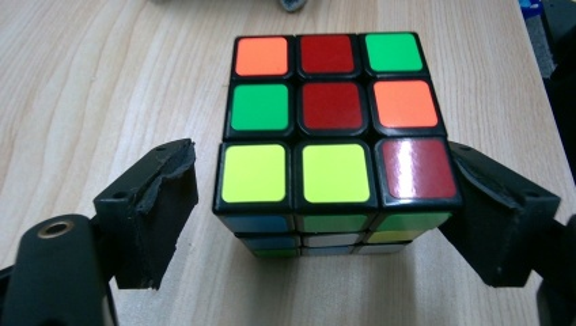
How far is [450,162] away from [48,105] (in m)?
0.188

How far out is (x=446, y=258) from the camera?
0.111 metres

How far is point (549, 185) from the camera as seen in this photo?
0.402ft

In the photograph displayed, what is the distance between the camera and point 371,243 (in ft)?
0.312

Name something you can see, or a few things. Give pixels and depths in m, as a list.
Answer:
- puzzle cube [333,129]: 0.070 m

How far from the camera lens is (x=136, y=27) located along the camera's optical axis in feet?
0.587

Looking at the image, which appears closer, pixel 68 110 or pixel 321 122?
pixel 321 122

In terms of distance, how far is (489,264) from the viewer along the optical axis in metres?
0.068

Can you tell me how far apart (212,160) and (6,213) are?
92mm

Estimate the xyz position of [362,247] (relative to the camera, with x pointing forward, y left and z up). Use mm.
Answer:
(103, -26, -30)

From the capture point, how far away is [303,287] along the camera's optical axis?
0.110 m

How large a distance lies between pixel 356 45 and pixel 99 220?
7.6 cm

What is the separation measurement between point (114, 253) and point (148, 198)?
0.54 inches

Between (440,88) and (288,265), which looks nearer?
(288,265)

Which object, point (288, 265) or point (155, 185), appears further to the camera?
point (288, 265)

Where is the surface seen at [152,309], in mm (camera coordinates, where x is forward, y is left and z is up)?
(109, 50, -54)

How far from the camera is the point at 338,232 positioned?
0.264 ft

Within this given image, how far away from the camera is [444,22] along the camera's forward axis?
16.9 cm
